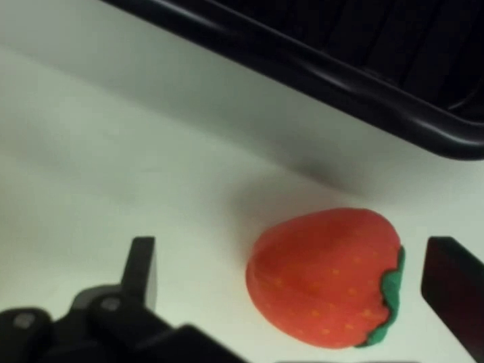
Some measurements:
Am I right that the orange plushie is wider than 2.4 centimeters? yes
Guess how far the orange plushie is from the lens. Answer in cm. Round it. 16 centimeters
